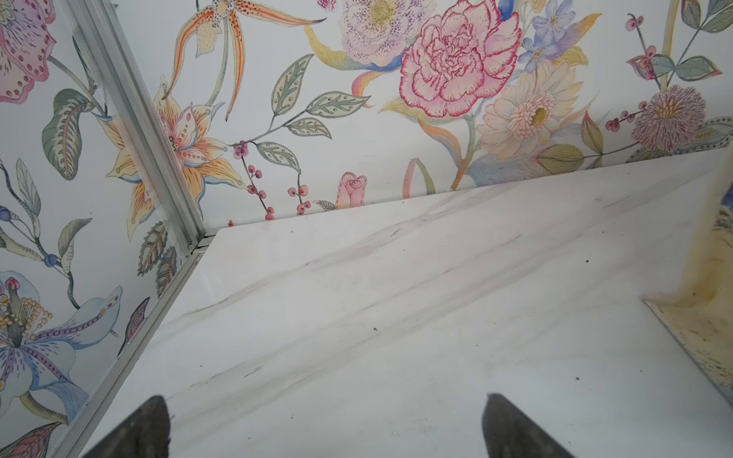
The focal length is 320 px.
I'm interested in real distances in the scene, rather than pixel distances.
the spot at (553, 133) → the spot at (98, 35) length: 61.1 centimetres
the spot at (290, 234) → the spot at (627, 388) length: 35.1 centimetres
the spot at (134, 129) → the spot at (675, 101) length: 73.3 centimetres
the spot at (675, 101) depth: 48.3 centimetres
